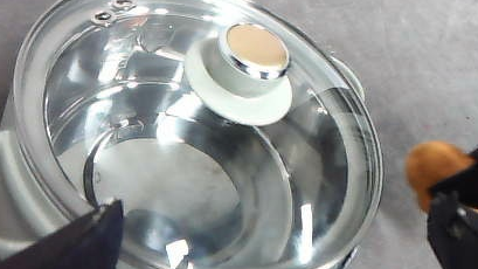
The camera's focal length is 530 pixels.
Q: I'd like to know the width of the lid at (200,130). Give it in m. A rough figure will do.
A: roughly 0.23 m
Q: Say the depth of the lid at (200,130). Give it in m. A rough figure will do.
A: roughly 0.44 m
